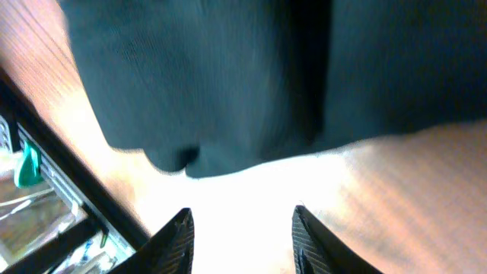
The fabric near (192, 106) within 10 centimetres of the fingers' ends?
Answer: Yes.
